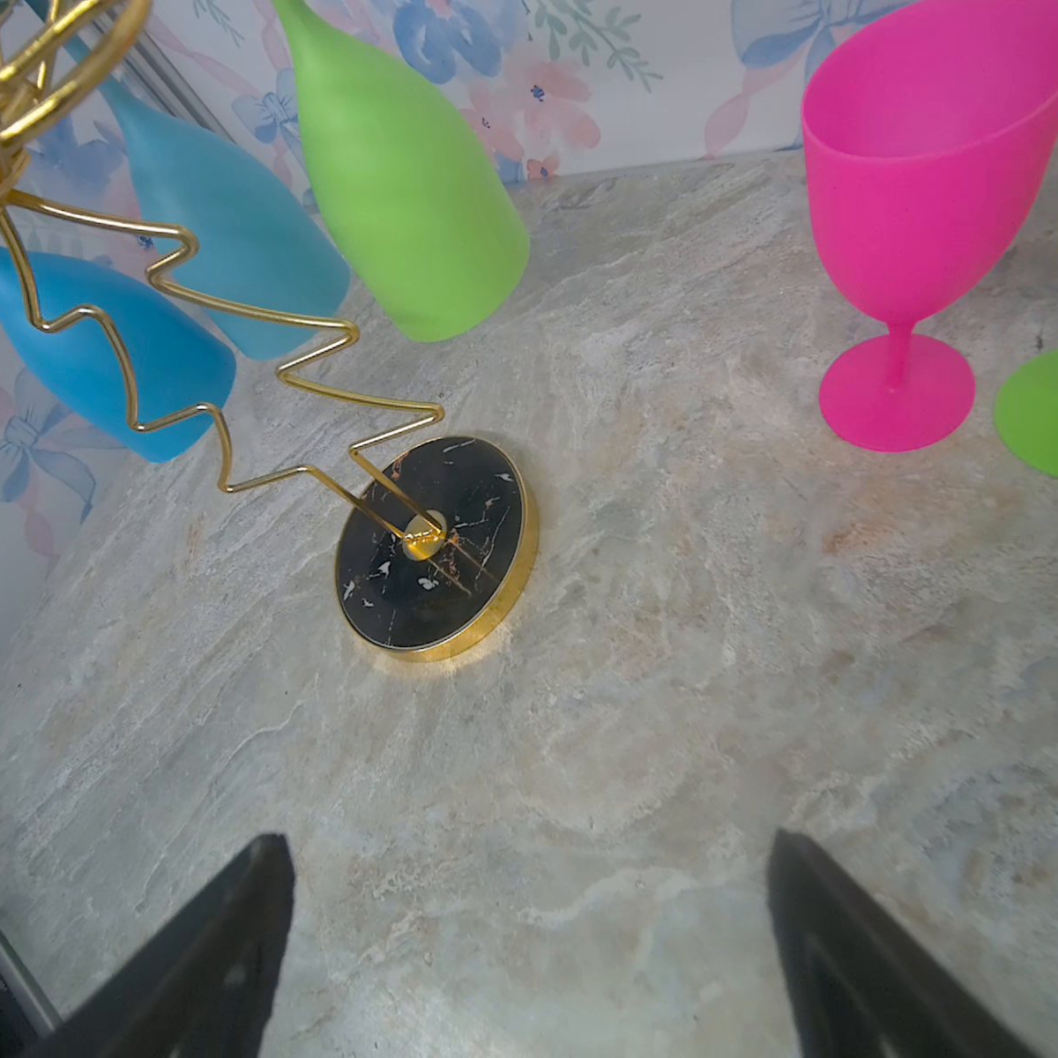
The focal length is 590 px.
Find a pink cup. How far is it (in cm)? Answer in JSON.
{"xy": [935, 104], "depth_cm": 23.8}
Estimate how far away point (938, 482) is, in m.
0.31
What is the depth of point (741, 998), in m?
0.25
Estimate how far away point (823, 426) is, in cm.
34.5
